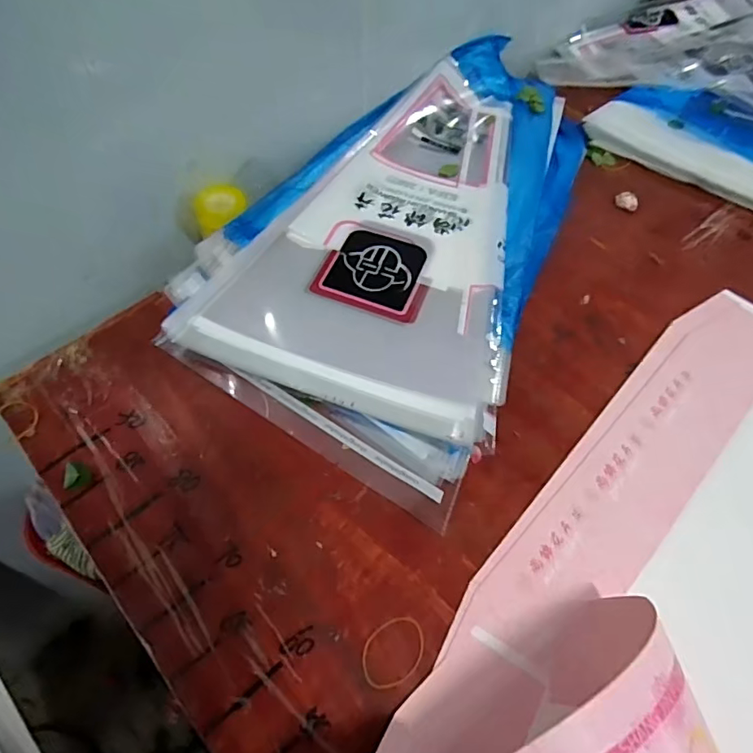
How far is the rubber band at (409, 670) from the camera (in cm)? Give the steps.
Edges: (393, 618), (393, 689)
Physical span ≈ 6.1 cm
Apparent span = 689 - 618 = 71 px
Focal length ≈ 520 px
Distance from the camera = focal length · physical span / apparent span = 520 · 6.1 / 71 = 44.7 cm
